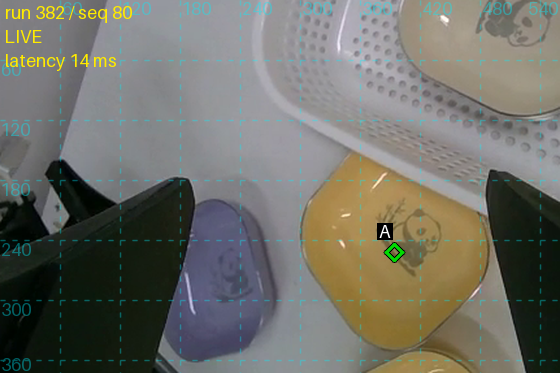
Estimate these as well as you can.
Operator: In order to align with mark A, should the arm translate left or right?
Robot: Right, as far as I can tell.
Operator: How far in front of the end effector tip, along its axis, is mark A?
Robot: I'd say 11 centimeters.
